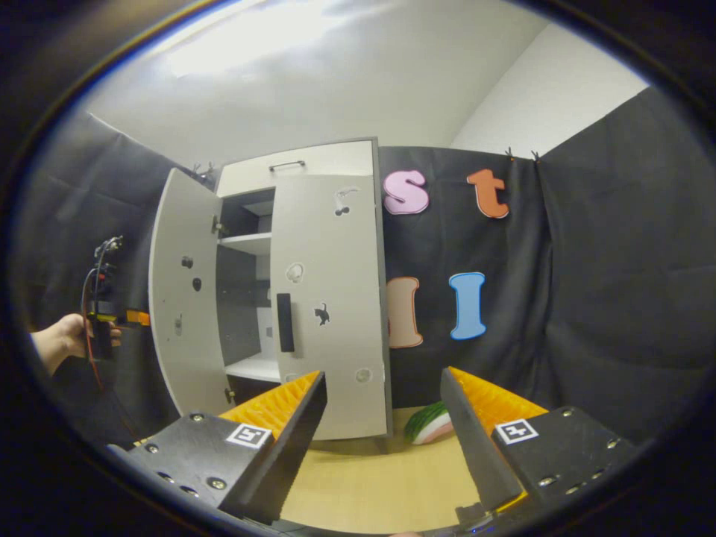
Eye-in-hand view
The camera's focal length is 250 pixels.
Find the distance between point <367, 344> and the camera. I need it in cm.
Depth: 56.5 centimetres.
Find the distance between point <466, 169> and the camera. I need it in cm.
Depth: 99.1 centimetres.
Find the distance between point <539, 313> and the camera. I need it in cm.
Depth: 87.0 centimetres.
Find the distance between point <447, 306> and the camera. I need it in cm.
Depth: 93.6 centimetres.
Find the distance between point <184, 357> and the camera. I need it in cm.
Depth: 44.5 centimetres.
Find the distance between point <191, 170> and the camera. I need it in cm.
Depth: 101.6 centimetres.
